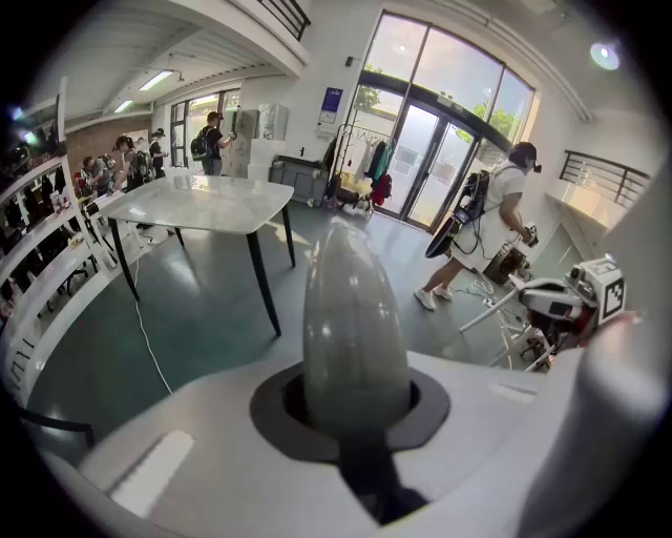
**What depth does the camera see pixel (x=423, y=130) at? Measure in m.**
2.14m, roughly.

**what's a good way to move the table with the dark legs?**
clear the floor around it, then have two people lift it from opposite ends rather than dragging it.

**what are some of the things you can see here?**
there's a table with dark legs, a rack of hanging clothes, tall glass doors, a few people with backpacks and a white cable on the floor.

**I want to know how far pixel (x=390, y=231) is from the camera. Measure in m.**
2.66m.

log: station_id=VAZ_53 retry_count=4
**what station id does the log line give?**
VAZ_53

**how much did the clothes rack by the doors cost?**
i can't tell what it cost from a photo.

**In terms of distance to the camera, which is greater: the point at (x=216, y=198) or pixel (x=449, y=189)?**
My answer is pixel (x=449, y=189).

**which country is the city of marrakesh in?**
morocco

